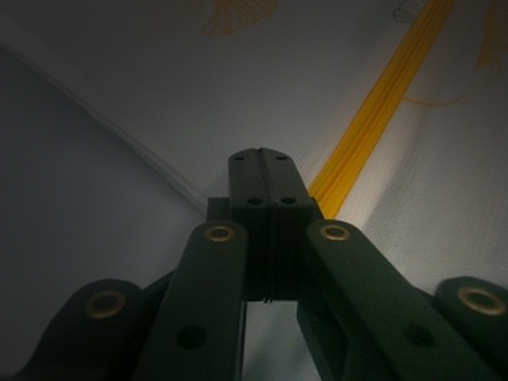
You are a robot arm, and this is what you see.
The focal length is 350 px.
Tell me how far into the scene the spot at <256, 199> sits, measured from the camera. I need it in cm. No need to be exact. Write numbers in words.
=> eight centimetres
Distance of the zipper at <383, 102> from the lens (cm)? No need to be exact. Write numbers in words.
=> thirteen centimetres
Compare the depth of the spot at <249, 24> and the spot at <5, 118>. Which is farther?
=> the spot at <249, 24>
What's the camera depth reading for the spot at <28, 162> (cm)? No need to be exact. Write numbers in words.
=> eleven centimetres
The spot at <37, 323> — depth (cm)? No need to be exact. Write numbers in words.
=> nine centimetres
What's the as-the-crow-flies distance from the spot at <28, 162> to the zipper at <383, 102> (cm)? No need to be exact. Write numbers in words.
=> thirteen centimetres
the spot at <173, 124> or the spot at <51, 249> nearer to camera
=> the spot at <51, 249>
